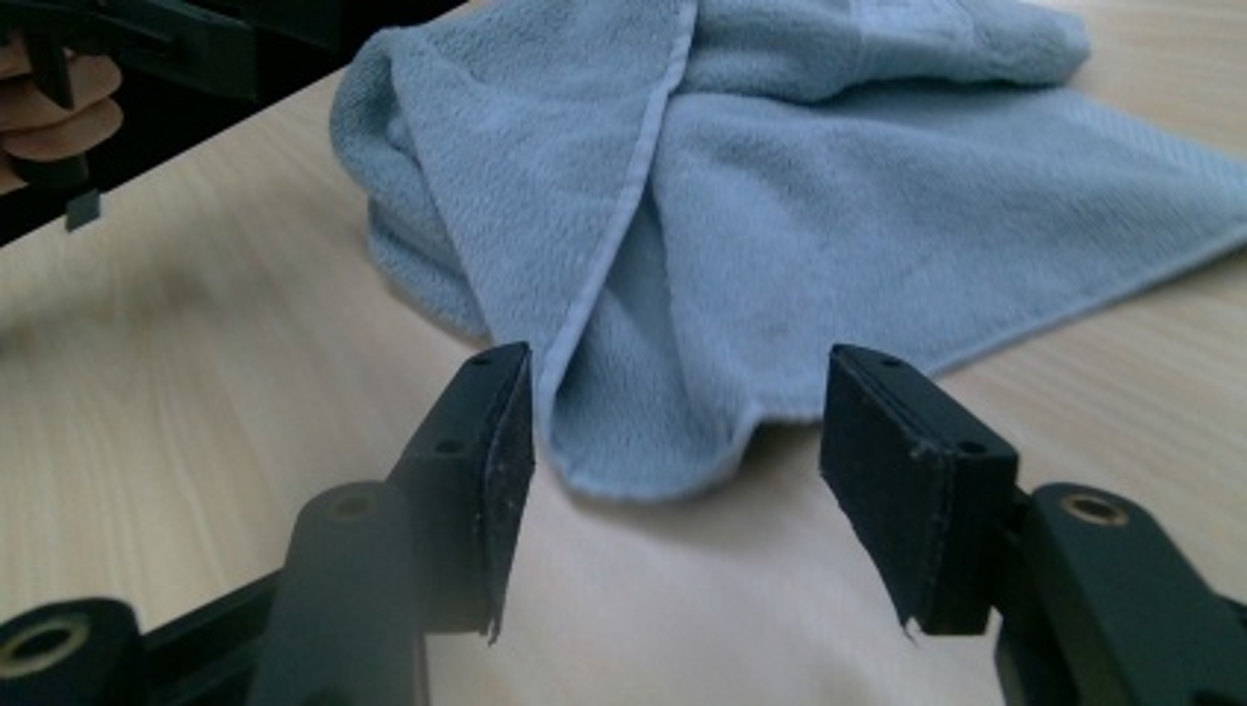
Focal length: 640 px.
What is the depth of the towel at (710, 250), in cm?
21.9
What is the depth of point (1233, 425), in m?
0.161
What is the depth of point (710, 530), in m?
0.172
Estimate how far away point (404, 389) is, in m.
0.236
